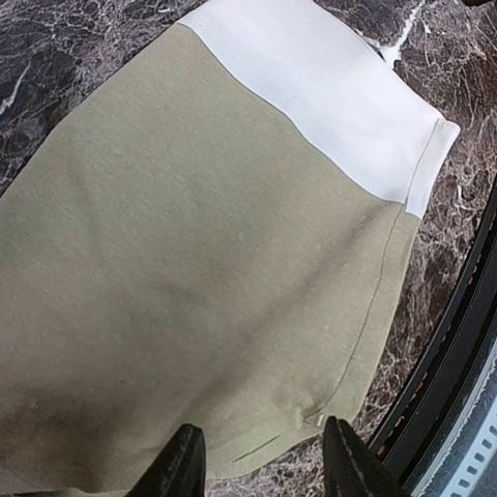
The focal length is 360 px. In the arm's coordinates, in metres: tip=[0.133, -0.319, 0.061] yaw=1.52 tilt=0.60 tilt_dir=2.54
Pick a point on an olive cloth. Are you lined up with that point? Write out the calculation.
Olive cloth: pixel (193, 259)
Where the gripper would land if lowered straight down: (222, 390)
Error right in the image ≈ -0.011 m
Error up in the image ≈ 0.055 m
Image right, in the arm's axes = (cos(yaw), sin(yaw)) = (cos(1.52), sin(1.52)) = (0.051, 0.999)
Image up, in the arm's axes = (-sin(yaw), cos(yaw)) = (-0.999, 0.051)
Move = error right × image right + error up × image up = -0.011 × (0.051, 0.999) + 0.055 × (-0.999, 0.051) = (-0.056, -0.008) m
Target = tip + move = (0.133, -0.319) + (-0.056, -0.008) = (0.077, -0.327) m
Distance to move = √((-0.056)² + (-0.008)²) = 0.057 m
Lined up (within 0.02 m)? 0.057 ≥ 0.02, so no
